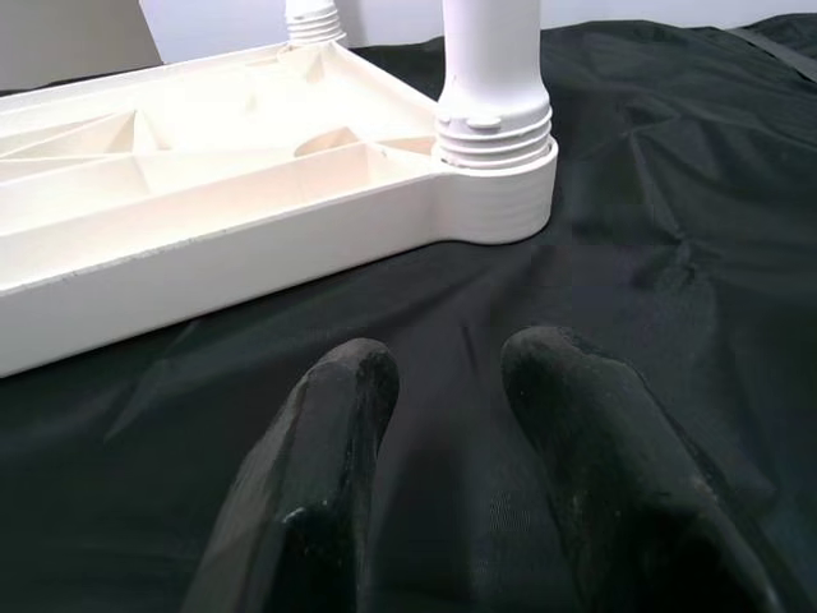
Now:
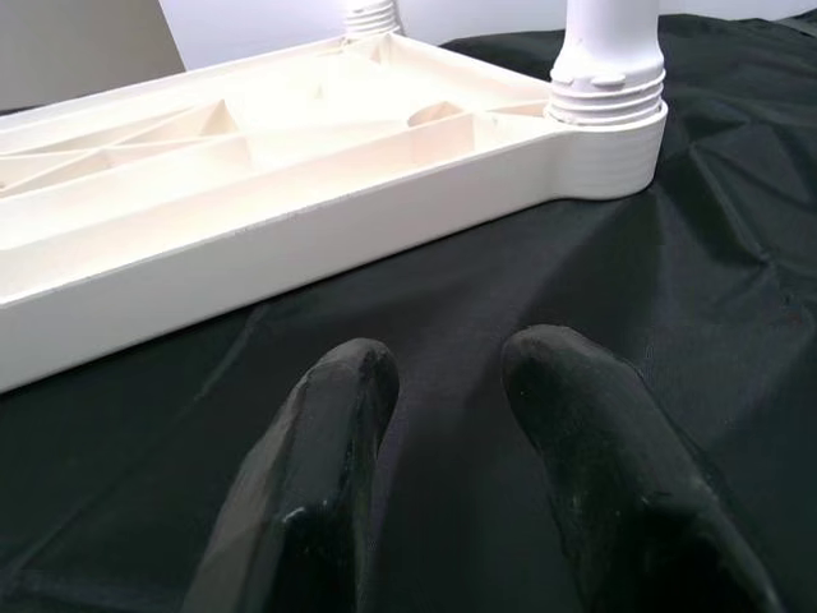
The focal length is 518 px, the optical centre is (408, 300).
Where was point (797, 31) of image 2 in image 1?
[744, 40]
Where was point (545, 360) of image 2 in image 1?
on the gripper
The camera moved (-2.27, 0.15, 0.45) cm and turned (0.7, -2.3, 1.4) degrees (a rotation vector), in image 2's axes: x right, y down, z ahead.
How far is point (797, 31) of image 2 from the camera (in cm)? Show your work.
Same point in image 1: (744, 40)
Lens distortion: small
Corrected for the turn = (744, 40) rotated by (-0.7, 2.3, -1.4) degrees = (766, 32)
Parallax in x = 766 - 797 = -31 px
Pixels from centre = 766 - 408 = 358 px
Depth = (focal length * move right - pixels from centre * move ahead) / parallax = (518 * (-2.27) - 358 * 0.45) / (-31) = (-1175.86 - 161.1) / (-31) = -1336.96 / (-31) = 43.1 cm
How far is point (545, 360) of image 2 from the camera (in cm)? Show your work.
Same point in image 1: it moves with the camera, so can't triangulate
Estimated depth: about 8.2 cm
